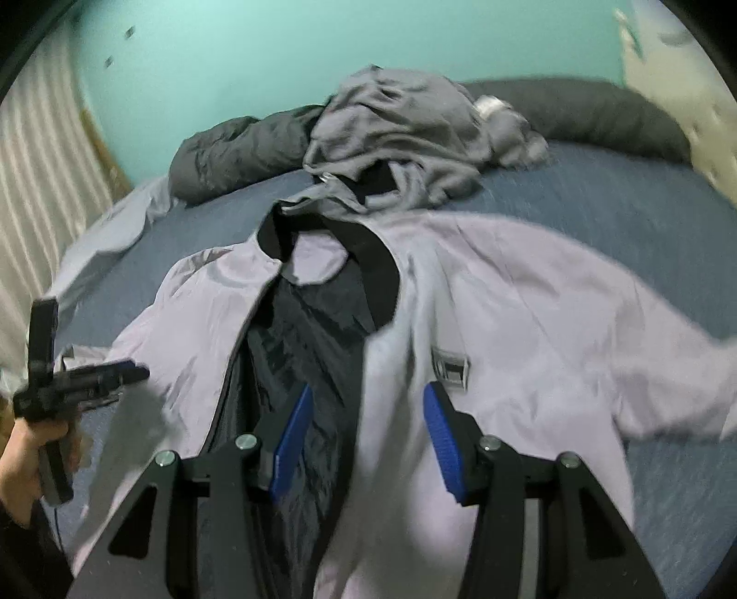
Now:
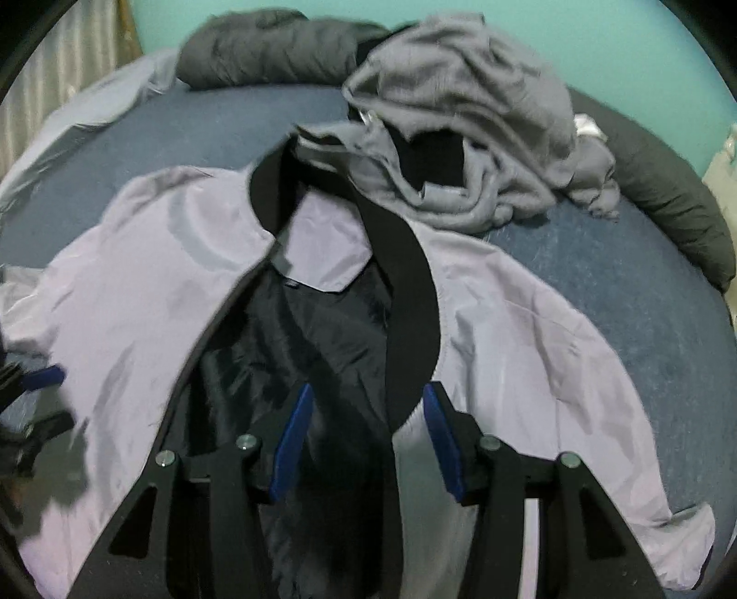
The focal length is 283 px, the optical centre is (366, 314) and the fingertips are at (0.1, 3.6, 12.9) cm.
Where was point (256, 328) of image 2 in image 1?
[280, 311]
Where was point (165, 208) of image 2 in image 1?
[204, 272]
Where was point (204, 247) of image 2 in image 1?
[236, 282]
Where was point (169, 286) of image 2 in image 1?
[218, 308]
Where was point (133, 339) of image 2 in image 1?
[198, 349]
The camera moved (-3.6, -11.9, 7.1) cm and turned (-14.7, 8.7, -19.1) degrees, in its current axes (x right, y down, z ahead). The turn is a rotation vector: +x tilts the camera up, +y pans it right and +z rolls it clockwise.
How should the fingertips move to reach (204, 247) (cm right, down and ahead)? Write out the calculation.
Match in image 1: (236, 282)
Lens distortion: large, but it has little effect on this depth
Without the rotation = (236, 282) rotated by (14.7, -8.7, 19.1) degrees = (200, 141)
Shift in y = 141 - 247 = -106 px
Pixels from centre = 141 - 314 = -173 px
Depth = (focal length * move down - pixels from centre * move ahead) / shift = (283 * (-11.9) - (-173) * 7.1) / (-106) = (-3367.7 - (-1228.3)) / (-106) = -2139.4 / (-106) = 20.2 cm
Right of the camera: about -13.5 cm
Down from the camera: about -5.6 cm
Offset = (right, down, depth) - fingertips = (-13.5, -5.6, 20.2) - (0.1, 3.6, 12.9) = (-13.6, -9.2, 7.3) cm
Between the fingers? no
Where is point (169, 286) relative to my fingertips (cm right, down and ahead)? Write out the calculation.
Match in image 1: (218, 308)
Lens distortion: large, but it has little effect on this depth
Without the rotation = (218, 308) rotated by (14.7, -8.7, 19.1) degrees = (172, 164)
Shift in y = 164 - 286 = -122 px
Pixels from centre = 164 - 314 = -150 px
Depth = (focal length * move down - pixels from centre * move ahead) / shift = (283 * (-11.9) - (-150) * 7.1) / (-122) = (-3367.7 - (-1065)) / (-122) = -2302.7 / (-122) = 18.9 cm
Right of the camera: about -16.1 cm
Down from the camera: about -2.3 cm
Offset = (right, down, depth) - fingertips = (-16.1, -2.3, 18.9) - (0.1, 3.6, 12.9) = (-16.2, -5.9, 6.0) cm
Between the fingers? no
